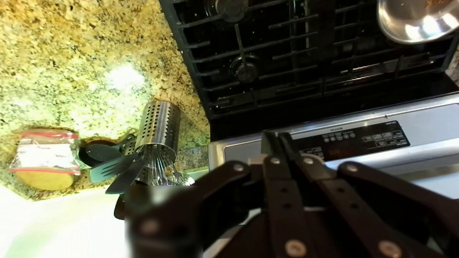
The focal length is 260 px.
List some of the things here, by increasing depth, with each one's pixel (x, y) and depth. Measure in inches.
metal bowl: [405, 22]; 25.5 in
black spatula: [105, 171]; 26.3 in
stainless steel stove: [421, 135]; 27.0 in
black spatula: [125, 179]; 27.6 in
metal utensil holder: [159, 125]; 30.1 in
metal whisk: [160, 170]; 31.0 in
clear plastic bag: [39, 150]; 34.3 in
metal utensil holder: [129, 148]; 36.2 in
black ladle: [94, 153]; 38.0 in

